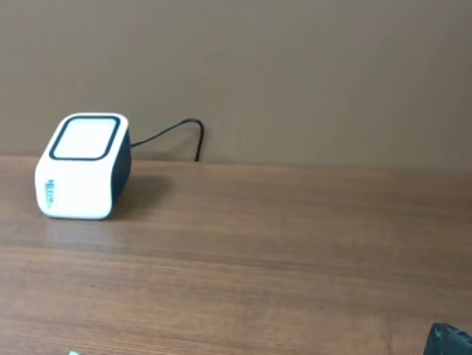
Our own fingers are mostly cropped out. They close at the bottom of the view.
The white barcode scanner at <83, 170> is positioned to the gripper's left.
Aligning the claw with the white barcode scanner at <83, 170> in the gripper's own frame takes 13.4 centimeters left and 12.7 centimeters down.
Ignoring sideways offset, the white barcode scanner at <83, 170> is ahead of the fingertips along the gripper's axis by 37.8 centimeters.
